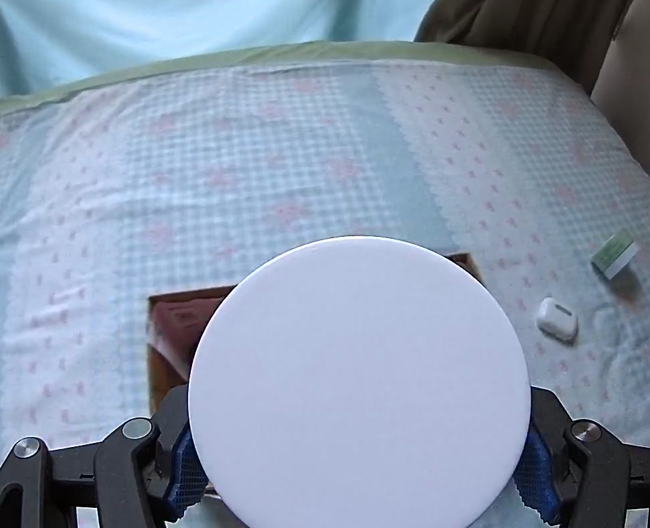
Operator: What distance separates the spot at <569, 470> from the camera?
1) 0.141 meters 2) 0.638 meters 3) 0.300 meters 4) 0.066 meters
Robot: 4) 0.066 meters
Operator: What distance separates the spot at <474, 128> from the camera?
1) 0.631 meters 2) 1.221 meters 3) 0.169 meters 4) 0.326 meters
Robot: 1) 0.631 meters
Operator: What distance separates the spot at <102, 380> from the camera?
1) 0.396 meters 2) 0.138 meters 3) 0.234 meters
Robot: 1) 0.396 meters
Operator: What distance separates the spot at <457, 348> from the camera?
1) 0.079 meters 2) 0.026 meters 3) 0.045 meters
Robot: 1) 0.079 meters
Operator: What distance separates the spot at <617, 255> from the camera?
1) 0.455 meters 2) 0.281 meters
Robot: 1) 0.455 meters
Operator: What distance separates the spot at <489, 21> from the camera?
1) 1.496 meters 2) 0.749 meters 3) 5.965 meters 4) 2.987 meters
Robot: 2) 0.749 meters
